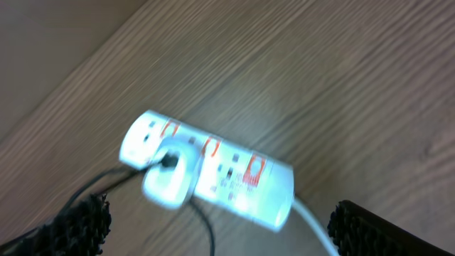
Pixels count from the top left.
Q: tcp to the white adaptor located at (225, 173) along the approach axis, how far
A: 5.3 in
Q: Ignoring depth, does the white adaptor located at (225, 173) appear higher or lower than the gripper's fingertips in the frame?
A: higher
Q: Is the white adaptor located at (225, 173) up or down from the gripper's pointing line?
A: down
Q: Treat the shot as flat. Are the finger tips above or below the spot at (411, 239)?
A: above
